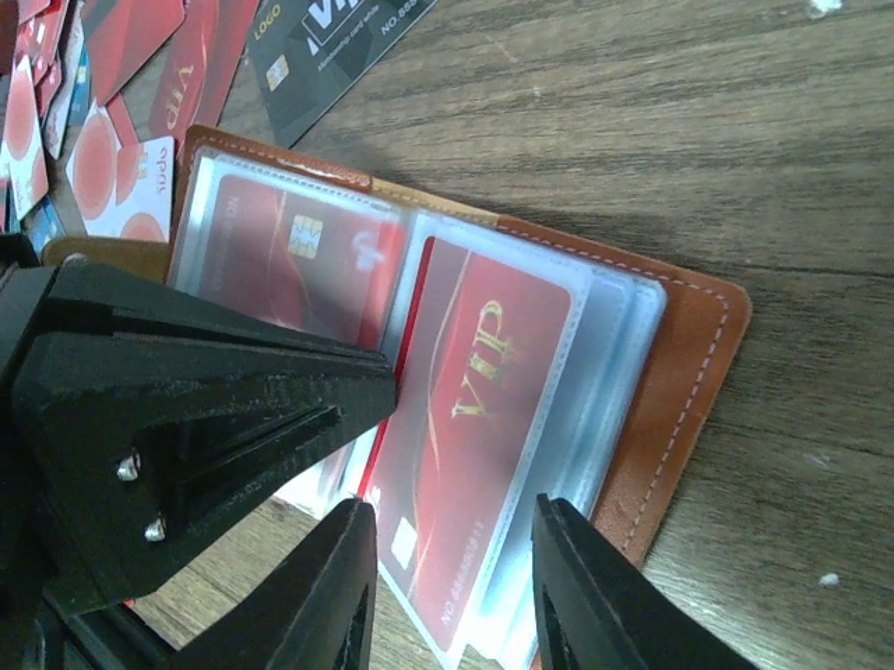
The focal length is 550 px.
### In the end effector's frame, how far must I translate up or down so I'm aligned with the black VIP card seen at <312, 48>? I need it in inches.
3.2 inches up

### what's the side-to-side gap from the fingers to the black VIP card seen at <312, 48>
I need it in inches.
1.8 inches to the left

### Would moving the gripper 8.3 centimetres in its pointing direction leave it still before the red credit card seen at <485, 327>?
No

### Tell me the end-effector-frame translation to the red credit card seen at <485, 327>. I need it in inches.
0.3 inches to the right, 0.8 inches up, 1.6 inches forward

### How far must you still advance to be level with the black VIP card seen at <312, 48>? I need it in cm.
13.0 centimetres

